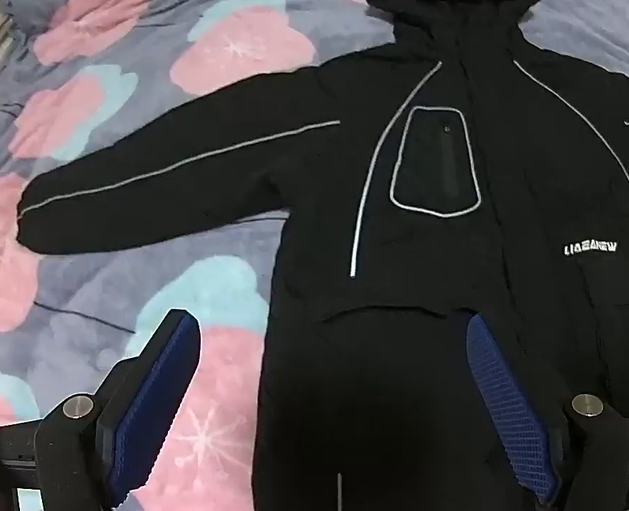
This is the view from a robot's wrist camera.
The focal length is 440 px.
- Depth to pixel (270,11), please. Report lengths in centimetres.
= 69.5
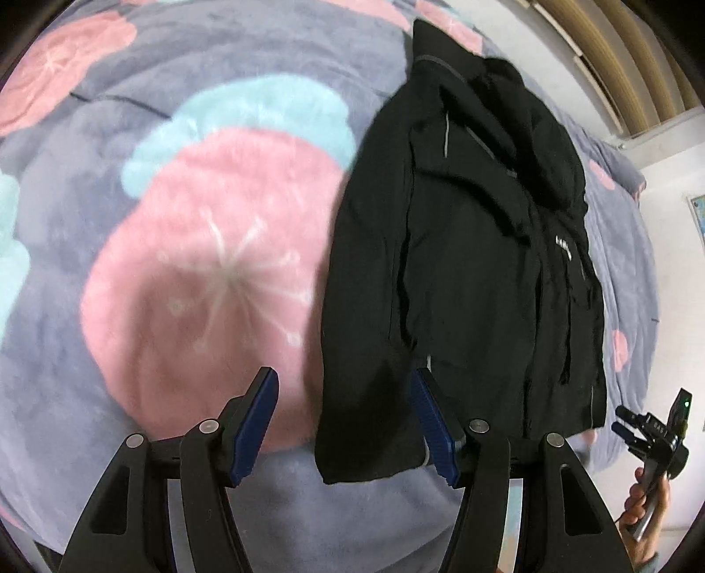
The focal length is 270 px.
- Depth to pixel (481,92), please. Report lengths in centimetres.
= 25.6
